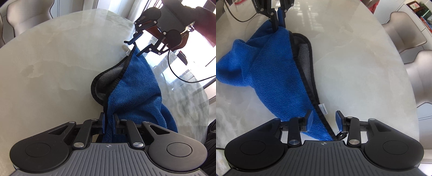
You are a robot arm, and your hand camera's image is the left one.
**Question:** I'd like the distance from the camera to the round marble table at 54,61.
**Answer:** 22.0 cm

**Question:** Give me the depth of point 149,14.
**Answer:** 18.8 cm

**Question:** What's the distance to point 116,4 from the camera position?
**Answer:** 123.4 cm

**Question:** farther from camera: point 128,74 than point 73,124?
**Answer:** yes

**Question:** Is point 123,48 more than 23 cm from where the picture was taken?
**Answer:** yes

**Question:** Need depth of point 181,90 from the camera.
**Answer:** 29.2 cm

